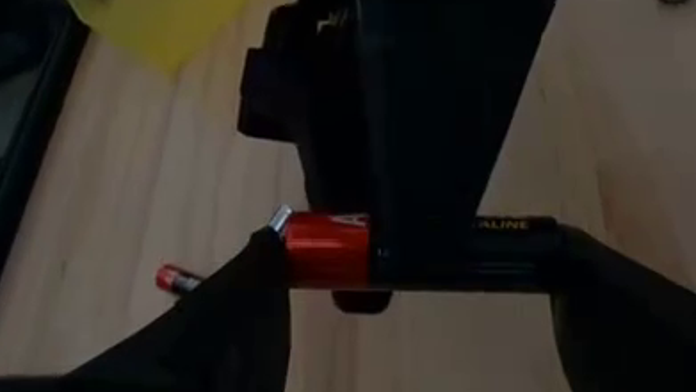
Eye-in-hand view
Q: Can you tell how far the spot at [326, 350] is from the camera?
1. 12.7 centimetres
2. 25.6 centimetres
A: 2
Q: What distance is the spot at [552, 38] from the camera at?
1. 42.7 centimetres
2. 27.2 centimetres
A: 2
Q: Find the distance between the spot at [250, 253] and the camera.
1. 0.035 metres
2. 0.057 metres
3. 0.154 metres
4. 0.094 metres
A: 4
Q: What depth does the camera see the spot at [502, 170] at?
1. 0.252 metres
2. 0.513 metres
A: 1
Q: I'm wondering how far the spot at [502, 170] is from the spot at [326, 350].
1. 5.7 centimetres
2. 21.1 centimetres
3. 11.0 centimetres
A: 3
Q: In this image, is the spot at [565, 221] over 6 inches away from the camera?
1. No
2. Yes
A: 2
